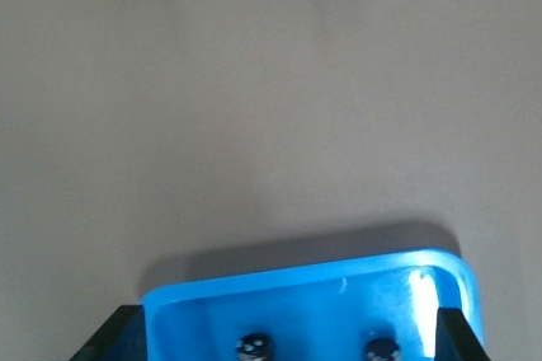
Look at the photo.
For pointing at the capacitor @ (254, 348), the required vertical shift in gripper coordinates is down.
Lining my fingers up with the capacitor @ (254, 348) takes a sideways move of 0.043 metres to the left.
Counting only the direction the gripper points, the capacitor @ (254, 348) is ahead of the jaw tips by 0.214 metres.
